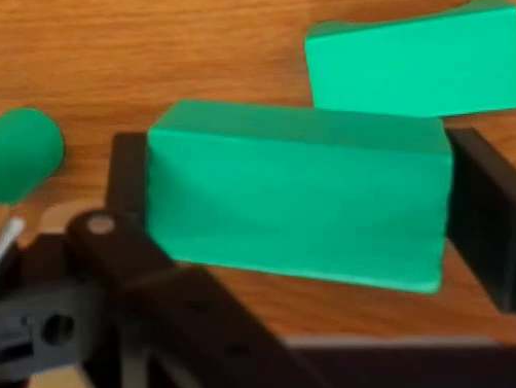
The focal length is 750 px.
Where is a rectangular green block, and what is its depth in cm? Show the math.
Location: (295, 190)
Opposite edges: (290, 275), (304, 109)
Apparent size = sqrt((304 - 290)^2 + (275 - 109)^2) = 167 px
Physical size: about 4.0 cm
Depth = focal length * physical size / apparent size = 750 * 4.0 / 167 = 18.0 cm
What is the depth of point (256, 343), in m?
0.09
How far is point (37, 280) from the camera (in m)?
0.11
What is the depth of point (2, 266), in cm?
11.0
